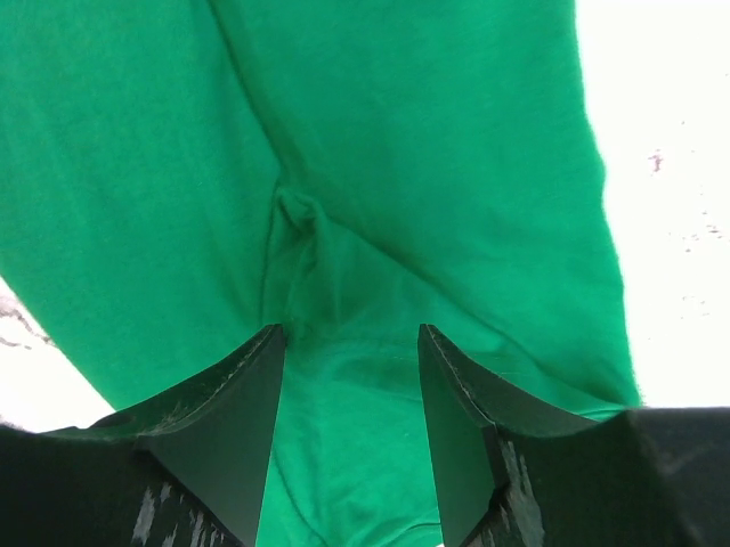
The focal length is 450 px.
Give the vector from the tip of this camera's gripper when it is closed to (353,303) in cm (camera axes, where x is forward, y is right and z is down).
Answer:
(1.7, 0.0, -0.9)

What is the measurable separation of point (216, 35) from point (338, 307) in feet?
0.307

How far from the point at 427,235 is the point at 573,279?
64 mm

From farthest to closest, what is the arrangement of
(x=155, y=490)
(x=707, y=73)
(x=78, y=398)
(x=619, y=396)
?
(x=619, y=396), (x=78, y=398), (x=707, y=73), (x=155, y=490)

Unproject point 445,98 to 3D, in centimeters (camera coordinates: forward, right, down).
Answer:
(14.1, 2.4, -5.6)

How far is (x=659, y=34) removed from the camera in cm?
14.8

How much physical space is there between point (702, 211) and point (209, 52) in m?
0.195

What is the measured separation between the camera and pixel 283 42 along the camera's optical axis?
0.126 m

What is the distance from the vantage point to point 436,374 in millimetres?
114

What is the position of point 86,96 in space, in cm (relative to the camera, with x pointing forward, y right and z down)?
(12.3, -7.9, -5.0)

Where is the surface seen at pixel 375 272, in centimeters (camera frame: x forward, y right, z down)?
(16.6, 0.3, -0.1)

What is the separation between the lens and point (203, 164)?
0.136 m

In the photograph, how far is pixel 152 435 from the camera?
6.1 centimetres

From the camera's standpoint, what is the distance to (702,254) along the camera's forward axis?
19.4 cm

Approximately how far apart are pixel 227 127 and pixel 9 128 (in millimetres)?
59

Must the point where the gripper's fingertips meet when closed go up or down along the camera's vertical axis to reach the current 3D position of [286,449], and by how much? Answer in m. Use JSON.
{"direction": "down", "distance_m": 0.057}

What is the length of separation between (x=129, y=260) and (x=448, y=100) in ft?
0.380

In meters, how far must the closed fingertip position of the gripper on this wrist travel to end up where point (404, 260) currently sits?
0.037

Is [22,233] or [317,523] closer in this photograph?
[22,233]

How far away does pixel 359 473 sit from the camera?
0.694 feet

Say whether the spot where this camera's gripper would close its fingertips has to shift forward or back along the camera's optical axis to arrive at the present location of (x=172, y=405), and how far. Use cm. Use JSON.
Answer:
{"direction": "back", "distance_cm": 6.5}

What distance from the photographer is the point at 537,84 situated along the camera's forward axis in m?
0.143

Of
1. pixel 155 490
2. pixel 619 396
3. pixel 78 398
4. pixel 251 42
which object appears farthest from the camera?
pixel 619 396

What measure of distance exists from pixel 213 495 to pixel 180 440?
20 millimetres

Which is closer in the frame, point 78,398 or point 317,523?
point 78,398

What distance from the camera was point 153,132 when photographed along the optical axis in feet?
0.426

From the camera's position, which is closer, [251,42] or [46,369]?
[251,42]
